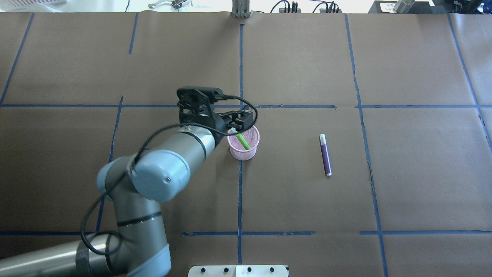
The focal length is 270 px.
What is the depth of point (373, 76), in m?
0.94
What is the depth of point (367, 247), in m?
0.75
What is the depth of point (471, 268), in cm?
73.1
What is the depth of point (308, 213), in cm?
78.1
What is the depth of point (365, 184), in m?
0.81
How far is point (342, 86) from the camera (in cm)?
93.1
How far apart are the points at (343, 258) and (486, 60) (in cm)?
89.1
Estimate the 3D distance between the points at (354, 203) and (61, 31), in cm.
117.6
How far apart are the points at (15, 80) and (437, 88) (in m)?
1.45
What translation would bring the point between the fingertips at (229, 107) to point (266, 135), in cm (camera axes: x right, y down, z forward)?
10.7, 6.9, 18.5
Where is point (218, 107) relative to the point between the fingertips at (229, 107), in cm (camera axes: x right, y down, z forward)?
-5.2, -2.3, 22.2
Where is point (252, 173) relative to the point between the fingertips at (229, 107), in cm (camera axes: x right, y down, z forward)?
6.0, 18.5, 14.8
